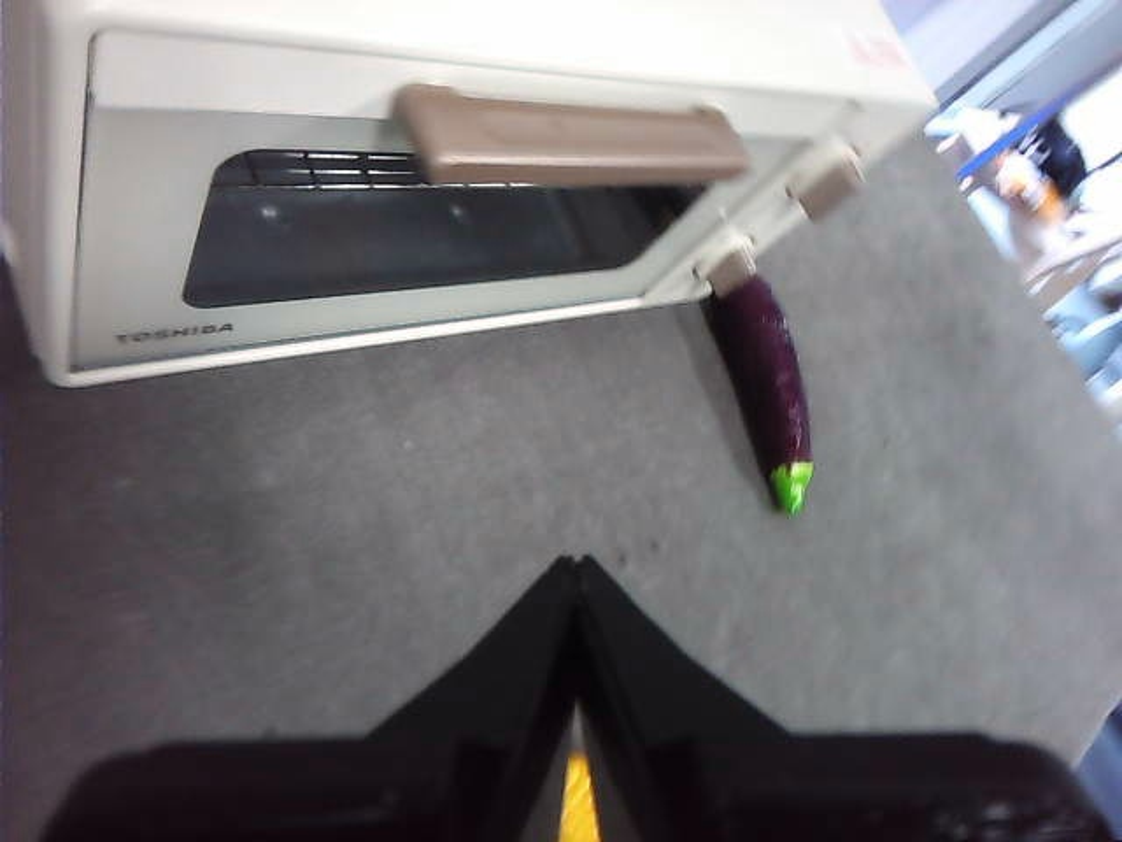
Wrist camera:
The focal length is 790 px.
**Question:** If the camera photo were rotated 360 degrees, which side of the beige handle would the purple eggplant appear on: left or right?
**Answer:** right

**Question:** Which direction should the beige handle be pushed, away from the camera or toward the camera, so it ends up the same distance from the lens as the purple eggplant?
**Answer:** away from the camera

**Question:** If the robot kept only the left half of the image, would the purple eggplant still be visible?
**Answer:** no

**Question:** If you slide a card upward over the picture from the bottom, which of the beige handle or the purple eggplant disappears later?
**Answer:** the beige handle

